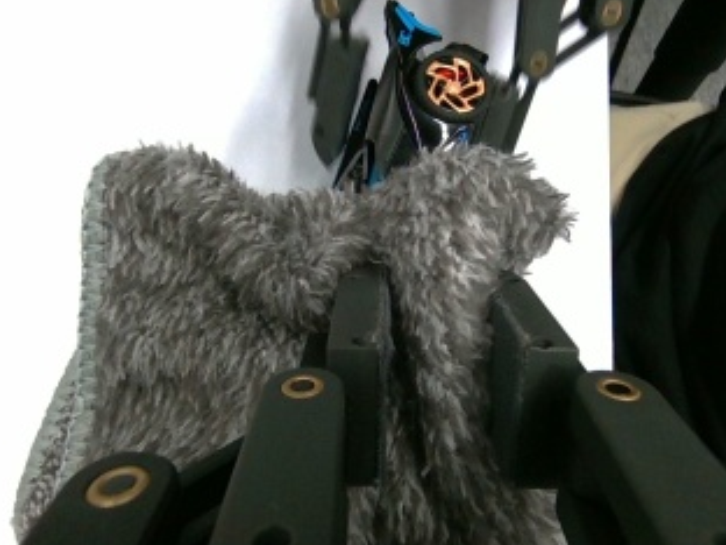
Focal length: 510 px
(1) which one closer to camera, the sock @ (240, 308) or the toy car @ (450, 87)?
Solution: the sock
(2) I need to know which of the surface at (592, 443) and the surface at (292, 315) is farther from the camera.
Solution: the surface at (292, 315)
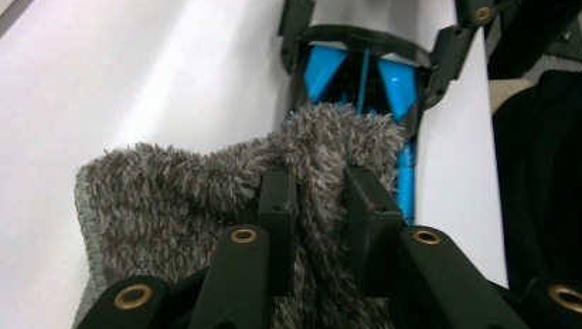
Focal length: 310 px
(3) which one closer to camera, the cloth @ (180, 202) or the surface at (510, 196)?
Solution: the cloth @ (180, 202)
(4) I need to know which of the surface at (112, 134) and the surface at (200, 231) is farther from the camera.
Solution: the surface at (112, 134)
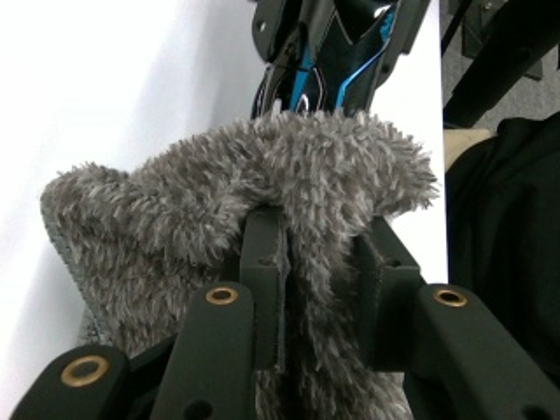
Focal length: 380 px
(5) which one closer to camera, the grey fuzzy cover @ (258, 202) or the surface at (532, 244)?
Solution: the grey fuzzy cover @ (258, 202)
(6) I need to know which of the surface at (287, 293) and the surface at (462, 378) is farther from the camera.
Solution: the surface at (287, 293)
